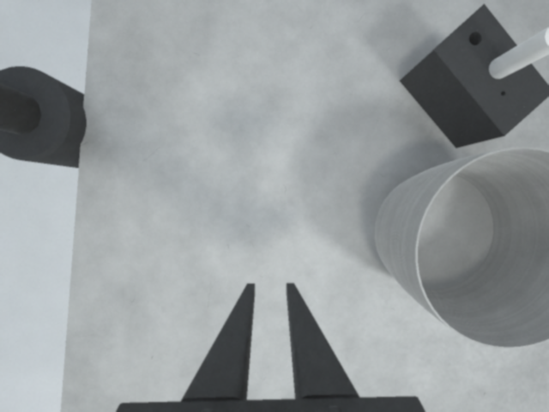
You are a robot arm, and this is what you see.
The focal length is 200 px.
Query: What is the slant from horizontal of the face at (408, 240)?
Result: 89 degrees
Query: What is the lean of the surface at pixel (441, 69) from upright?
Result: 0 degrees
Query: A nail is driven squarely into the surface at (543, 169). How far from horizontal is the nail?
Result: 2 degrees
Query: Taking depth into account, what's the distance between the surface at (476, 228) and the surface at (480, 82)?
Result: 15cm
